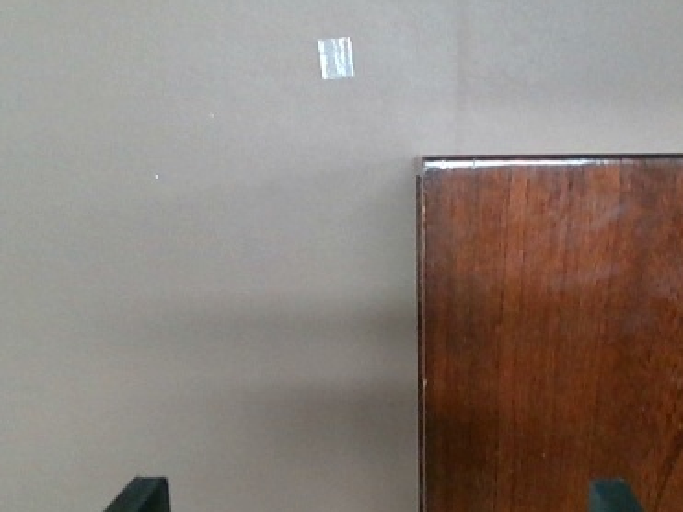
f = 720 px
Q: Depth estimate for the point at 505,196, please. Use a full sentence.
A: The point at 505,196 lies at roughly 34.2 centimetres from the camera.
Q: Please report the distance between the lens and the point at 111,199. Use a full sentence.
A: The camera is separated from the point at 111,199 by 57.2 centimetres.
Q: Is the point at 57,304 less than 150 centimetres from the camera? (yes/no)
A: Yes
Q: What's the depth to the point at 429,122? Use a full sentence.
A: In this image, the depth of the point at 429,122 is roughly 54.4 centimetres.
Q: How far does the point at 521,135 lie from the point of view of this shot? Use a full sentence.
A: The point at 521,135 lies at roughly 54.0 centimetres from the camera.
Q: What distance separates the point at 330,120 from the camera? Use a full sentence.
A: The point at 330,120 has a depth from the camera of 54.9 centimetres.
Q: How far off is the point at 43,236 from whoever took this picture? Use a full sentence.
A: The point at 43,236 is at a depth of 58.1 centimetres.
